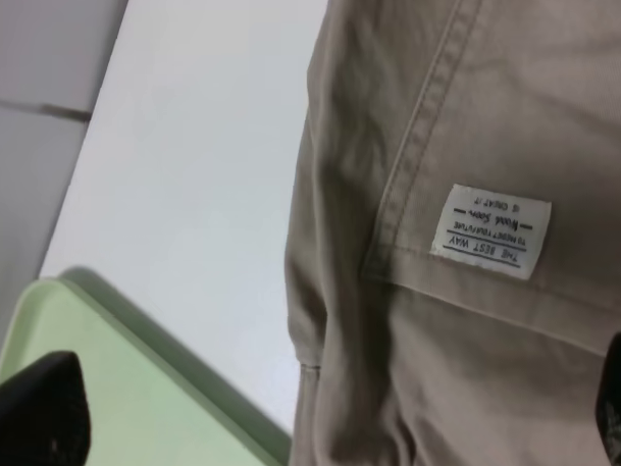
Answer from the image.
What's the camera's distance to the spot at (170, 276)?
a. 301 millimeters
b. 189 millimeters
a
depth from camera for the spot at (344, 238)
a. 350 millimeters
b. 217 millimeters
b
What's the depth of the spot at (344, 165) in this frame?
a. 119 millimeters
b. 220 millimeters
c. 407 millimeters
b
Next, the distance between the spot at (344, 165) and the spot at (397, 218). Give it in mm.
27 millimeters.
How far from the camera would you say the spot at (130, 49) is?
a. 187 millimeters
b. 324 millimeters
b
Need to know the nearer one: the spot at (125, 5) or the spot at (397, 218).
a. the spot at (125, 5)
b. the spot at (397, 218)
b
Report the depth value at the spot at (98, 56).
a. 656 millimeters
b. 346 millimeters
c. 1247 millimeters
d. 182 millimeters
b
